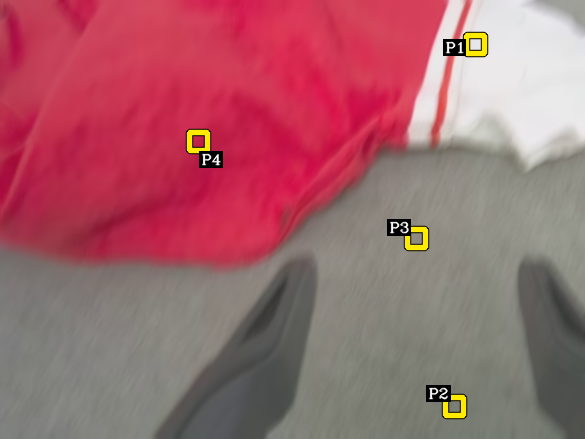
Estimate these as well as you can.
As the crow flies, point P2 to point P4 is 14 cm.
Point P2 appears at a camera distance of 19 cm.
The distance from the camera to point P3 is 22 cm.
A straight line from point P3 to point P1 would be 12 cm long.
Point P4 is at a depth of 21 cm.
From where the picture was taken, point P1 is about 27 cm away.
